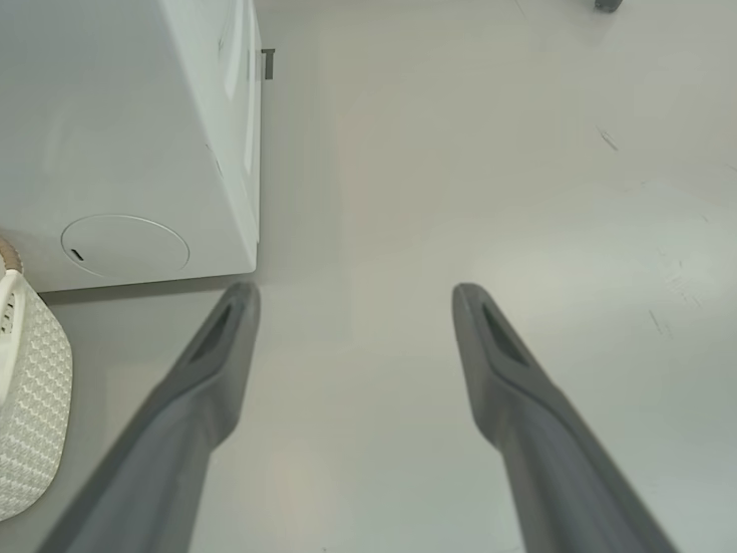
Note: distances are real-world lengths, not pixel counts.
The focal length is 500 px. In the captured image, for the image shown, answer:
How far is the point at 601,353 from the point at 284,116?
496 mm

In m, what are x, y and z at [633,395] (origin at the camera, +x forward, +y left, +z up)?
(0.444, -0.233, -0.105)

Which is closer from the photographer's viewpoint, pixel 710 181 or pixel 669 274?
pixel 669 274

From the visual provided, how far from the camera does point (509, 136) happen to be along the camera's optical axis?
656 mm

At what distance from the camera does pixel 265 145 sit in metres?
0.65

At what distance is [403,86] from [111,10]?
1.689ft

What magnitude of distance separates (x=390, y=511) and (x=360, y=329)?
0.549 feet

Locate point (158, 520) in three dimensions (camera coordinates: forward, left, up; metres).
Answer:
(0.062, 0.027, -0.032)

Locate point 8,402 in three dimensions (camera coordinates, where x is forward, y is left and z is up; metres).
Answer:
(0.301, 0.235, -0.082)

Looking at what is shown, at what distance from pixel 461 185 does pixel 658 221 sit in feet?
0.72

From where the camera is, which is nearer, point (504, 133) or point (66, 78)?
point (66, 78)

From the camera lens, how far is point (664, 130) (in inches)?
26.07

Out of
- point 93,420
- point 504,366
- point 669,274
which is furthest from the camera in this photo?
point 669,274

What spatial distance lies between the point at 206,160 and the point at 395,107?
0.40m

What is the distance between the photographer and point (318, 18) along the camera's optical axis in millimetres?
845

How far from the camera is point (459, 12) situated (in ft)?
2.79

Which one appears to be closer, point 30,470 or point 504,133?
point 30,470

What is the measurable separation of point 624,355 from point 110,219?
470 millimetres

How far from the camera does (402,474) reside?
399 millimetres

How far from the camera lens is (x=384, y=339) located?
0.47 meters

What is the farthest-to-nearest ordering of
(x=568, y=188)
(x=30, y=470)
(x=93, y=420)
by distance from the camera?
(x=568, y=188), (x=93, y=420), (x=30, y=470)

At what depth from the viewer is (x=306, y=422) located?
424 mm

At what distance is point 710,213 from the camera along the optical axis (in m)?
0.57
